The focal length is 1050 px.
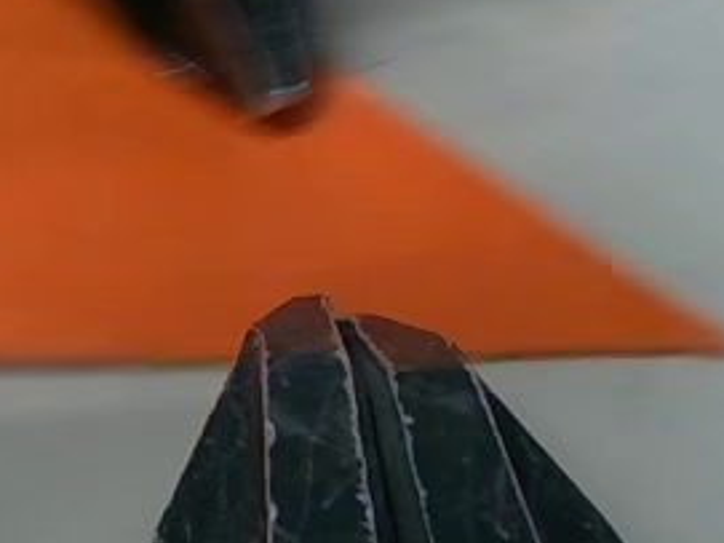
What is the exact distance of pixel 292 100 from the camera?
4.67 inches

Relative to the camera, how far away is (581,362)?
4.31 inches

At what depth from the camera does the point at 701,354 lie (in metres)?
0.112

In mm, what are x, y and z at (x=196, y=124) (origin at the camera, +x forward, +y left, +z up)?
(121, 19, 17)

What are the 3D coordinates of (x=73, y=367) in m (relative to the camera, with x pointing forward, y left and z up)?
(0.099, 0.028, -0.009)

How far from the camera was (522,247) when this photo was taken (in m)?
0.116

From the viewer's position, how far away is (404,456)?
71mm

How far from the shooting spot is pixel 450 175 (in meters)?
0.121

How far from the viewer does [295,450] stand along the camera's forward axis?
0.069 m

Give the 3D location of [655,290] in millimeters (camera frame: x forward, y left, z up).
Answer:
(116, -31, -2)

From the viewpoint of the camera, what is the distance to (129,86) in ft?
0.400

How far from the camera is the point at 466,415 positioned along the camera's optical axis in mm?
75
